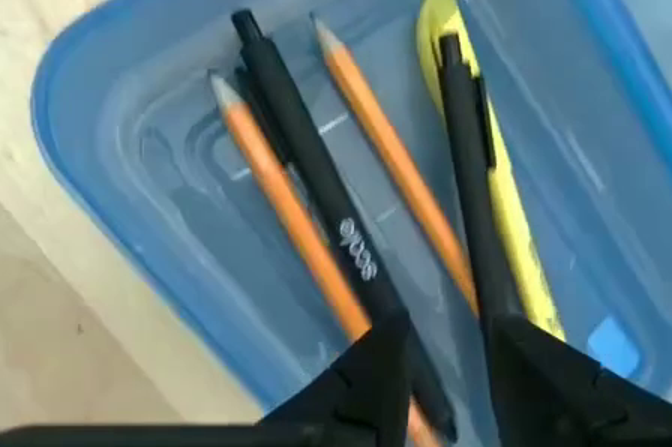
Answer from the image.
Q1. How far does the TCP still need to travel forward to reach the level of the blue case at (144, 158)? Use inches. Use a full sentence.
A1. The blue case at (144, 158) lies ahead of the gripper tips, along the gripper axis, by 1.4 inches.

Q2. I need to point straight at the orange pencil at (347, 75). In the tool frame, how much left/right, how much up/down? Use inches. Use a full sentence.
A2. In the gripper frame, pointing the fingers straight at the orange pencil at (347, 75) calls for a shift of 1.0 inches left and 2.0 inches up.

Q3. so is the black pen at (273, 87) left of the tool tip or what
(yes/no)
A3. Yes

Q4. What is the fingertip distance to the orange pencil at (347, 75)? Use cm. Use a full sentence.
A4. Distance from the claw tips to the orange pencil at (347, 75) is estimated at 8.0 centimetres.

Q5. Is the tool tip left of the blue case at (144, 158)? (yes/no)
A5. No

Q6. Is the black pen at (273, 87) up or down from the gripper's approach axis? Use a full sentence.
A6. In gripper coordinates, pointing straight at the black pen at (273, 87) requires the gripper to move up.

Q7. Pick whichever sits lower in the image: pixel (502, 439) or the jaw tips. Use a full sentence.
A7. In the image, pixel (502, 439) appears lower than the jaw tips.

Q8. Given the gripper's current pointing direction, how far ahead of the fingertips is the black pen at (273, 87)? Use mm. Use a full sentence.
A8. The axial distance from the jaws to the black pen at (273, 87) is 45 millimetres.

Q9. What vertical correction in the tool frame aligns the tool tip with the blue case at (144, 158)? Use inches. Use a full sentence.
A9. The TCP, moving up or down in the gripper's frame to center on the blue case at (144, 158), needs to go 1.2 inches up.

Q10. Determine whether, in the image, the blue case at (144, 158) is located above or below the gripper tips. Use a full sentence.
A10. In the image, the blue case at (144, 158) is above the gripper tips.

